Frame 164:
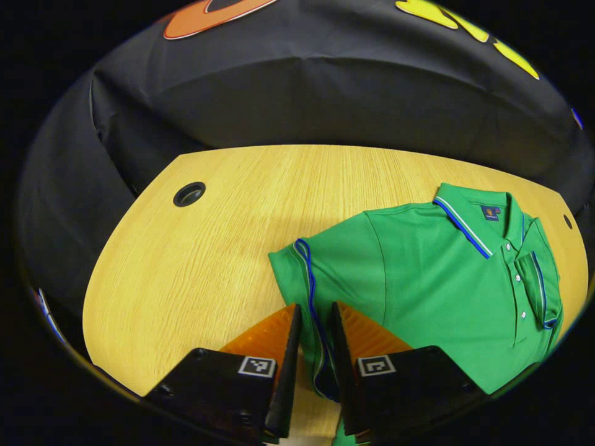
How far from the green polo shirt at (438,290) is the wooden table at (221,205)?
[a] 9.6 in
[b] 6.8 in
a

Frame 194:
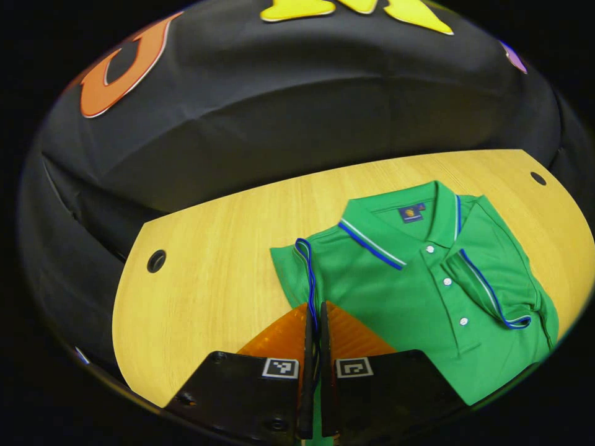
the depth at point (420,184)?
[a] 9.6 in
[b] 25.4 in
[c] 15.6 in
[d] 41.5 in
a

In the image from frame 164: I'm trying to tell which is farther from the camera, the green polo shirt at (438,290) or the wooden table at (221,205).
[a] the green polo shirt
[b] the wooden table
b

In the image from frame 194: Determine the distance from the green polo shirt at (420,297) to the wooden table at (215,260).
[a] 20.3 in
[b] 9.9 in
b

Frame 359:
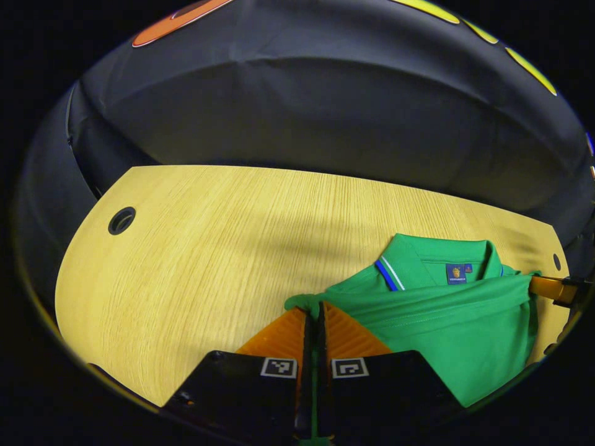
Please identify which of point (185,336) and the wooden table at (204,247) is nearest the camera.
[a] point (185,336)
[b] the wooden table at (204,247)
a

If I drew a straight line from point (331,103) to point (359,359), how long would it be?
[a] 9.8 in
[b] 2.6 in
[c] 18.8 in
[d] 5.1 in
a

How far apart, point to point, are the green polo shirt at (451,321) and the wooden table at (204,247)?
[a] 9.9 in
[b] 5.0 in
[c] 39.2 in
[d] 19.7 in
a

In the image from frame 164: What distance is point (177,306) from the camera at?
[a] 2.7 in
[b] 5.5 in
b

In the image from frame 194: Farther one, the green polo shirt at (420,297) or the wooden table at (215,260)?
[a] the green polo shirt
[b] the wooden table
b

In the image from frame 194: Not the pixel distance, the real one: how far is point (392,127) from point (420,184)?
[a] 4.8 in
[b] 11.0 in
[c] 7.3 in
a

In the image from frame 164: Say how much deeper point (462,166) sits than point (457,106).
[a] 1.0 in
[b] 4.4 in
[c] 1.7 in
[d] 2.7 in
d

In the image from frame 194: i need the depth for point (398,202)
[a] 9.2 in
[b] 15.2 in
a

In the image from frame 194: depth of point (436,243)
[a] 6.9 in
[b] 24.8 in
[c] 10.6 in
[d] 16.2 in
a

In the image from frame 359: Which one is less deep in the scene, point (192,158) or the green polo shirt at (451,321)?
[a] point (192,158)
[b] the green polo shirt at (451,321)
b

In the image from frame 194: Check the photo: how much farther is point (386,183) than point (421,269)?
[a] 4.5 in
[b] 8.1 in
a

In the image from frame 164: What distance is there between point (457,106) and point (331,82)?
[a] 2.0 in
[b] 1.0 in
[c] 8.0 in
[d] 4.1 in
c

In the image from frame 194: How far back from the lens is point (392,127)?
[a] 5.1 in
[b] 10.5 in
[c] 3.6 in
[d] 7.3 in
b

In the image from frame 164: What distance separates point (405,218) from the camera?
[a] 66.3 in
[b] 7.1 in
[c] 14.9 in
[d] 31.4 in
b

